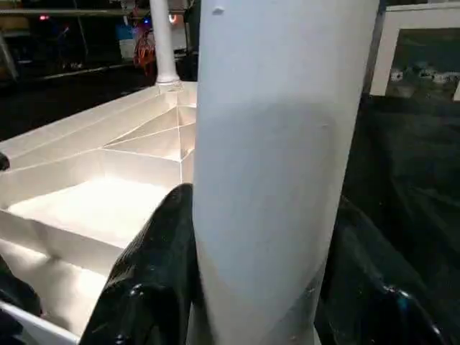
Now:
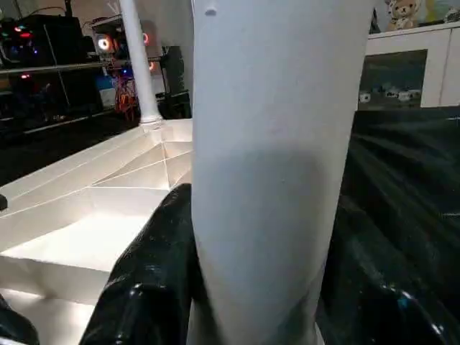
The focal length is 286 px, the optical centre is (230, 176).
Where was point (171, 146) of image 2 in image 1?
[186, 111]
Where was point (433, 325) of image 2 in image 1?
on the gripper
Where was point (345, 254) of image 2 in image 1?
on the gripper
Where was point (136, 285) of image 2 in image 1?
on the gripper
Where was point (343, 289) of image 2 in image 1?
on the gripper
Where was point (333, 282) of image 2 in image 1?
on the gripper
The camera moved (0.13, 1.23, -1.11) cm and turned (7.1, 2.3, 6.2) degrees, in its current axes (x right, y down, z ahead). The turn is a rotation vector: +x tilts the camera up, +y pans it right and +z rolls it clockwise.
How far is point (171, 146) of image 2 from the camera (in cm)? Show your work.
In image 1: (186, 111)
Lens distortion: small
Without the rotation = (186, 111) rotated by (-7.1, -2.3, -6.2) degrees = (170, 153)
Shift in y = 153 − 146 = 7 px, too small to triangulate
Depth ≈ 52.5 cm
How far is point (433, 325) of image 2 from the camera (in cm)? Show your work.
In image 1: it moves with the camera, so can't triangulate
Depth ≈ 4.7 cm
